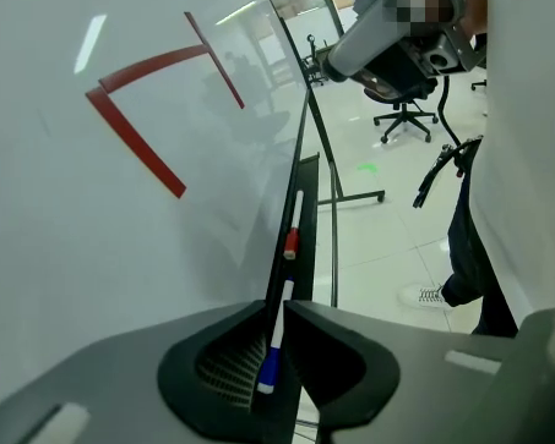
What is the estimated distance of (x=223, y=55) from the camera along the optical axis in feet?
0.533

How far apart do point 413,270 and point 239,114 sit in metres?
1.072

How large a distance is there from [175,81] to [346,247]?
3.643 feet

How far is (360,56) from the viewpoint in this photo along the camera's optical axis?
100 millimetres

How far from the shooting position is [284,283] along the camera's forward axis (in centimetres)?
20.0

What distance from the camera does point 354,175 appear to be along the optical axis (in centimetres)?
142.7

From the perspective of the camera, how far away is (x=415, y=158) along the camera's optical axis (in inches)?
50.77

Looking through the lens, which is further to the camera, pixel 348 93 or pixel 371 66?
pixel 348 93

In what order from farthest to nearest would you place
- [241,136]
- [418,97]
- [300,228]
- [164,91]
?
1. [418,97]
2. [300,228]
3. [241,136]
4. [164,91]

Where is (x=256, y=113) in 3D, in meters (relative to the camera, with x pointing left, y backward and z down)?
(0.028, -0.223, -0.146)

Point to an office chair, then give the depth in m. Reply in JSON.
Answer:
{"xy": [404, 113], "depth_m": 1.440}

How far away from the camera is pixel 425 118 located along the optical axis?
153.8 centimetres

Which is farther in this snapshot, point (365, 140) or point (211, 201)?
point (365, 140)

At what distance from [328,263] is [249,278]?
0.969 m

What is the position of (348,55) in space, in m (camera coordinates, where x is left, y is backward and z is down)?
(-0.052, -0.100, -0.121)

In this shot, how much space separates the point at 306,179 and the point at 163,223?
248mm

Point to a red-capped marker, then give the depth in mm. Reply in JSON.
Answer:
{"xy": [290, 245], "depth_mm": 224}

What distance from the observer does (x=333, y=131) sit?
1961 mm

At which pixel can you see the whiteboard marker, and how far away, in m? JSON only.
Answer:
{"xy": [273, 338], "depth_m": 0.165}

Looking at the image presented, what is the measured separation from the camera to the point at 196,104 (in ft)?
0.416
